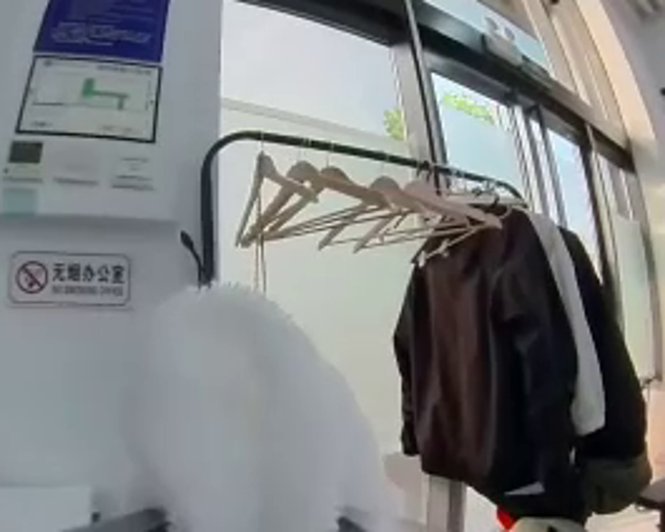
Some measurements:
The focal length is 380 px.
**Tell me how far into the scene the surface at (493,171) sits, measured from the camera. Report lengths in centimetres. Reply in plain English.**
187.1 centimeters from the camera.

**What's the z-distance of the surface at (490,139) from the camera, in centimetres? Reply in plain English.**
193.1 centimeters or so.

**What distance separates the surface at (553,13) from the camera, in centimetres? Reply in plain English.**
I'd say 321.0 centimeters.

